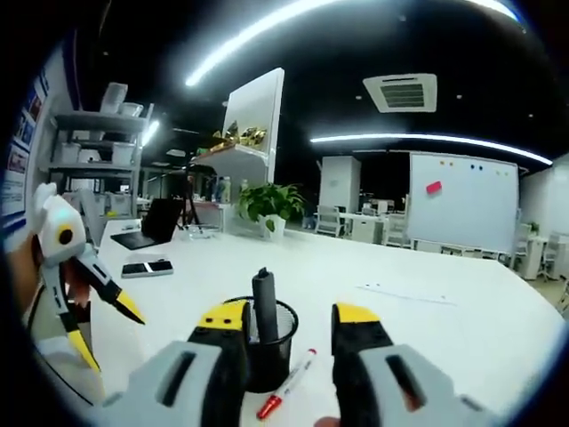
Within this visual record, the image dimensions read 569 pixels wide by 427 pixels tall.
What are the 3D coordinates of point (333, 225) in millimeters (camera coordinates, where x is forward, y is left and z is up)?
(3301, -737, -205)

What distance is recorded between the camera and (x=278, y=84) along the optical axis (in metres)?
1.244

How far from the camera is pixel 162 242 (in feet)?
2.264

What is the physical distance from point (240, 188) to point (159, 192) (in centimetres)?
611.0

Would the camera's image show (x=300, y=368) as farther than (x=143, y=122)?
No

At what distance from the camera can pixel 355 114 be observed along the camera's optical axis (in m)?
2.904

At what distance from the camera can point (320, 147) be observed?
5.179 metres

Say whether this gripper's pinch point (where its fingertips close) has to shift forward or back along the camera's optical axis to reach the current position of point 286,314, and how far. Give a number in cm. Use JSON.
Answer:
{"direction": "forward", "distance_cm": 6.4}

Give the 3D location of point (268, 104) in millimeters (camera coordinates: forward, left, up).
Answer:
(1274, 184, 851)

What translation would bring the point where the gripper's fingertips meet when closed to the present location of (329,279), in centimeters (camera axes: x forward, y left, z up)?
(38.3, -9.4, -13.4)

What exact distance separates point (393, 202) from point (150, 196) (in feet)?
26.211

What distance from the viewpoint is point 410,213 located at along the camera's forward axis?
41.95 inches

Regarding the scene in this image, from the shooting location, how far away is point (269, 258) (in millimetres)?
686

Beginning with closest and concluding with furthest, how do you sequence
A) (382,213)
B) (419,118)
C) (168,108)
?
1. (419,118)
2. (168,108)
3. (382,213)

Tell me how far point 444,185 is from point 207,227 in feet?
5.088

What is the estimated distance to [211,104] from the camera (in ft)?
9.409

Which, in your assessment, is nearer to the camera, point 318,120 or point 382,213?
point 318,120

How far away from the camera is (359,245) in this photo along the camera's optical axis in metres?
1.001

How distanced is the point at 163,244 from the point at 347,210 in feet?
16.225

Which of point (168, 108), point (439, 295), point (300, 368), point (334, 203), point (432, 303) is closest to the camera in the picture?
point (300, 368)

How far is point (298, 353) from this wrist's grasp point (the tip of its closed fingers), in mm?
175

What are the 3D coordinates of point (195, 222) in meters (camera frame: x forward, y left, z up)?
(0.985, 0.565, -0.051)

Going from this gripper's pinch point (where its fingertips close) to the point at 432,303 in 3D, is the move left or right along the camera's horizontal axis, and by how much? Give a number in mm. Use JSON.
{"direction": "right", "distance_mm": 329}

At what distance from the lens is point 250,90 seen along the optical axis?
1.434 metres

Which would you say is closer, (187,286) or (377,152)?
(187,286)

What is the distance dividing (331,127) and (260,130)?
2.902 metres

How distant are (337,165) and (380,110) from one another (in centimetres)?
301.0
